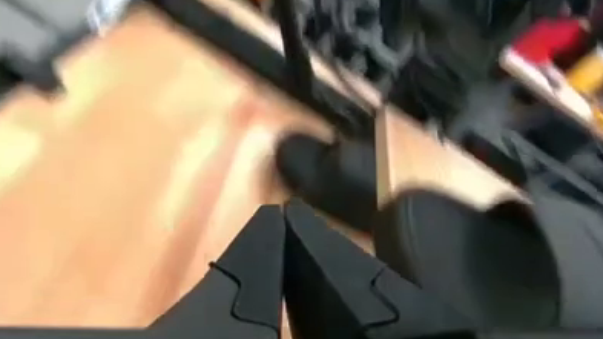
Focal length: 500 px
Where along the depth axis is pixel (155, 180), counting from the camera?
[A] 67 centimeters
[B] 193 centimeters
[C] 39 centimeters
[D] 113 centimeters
[C] 39 centimeters

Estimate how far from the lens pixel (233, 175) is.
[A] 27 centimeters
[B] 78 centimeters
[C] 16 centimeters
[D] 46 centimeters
[D] 46 centimeters

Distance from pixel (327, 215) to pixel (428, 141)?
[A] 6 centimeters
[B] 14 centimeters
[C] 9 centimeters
[B] 14 centimeters

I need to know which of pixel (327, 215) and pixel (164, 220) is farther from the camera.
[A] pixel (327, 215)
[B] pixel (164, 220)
[A] pixel (327, 215)

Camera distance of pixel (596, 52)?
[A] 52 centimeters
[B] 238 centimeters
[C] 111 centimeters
[B] 238 centimeters

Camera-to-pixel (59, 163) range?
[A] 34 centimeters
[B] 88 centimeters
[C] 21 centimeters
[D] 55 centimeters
[A] 34 centimeters

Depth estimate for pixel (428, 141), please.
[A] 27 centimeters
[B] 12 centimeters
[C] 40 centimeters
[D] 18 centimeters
[C] 40 centimeters

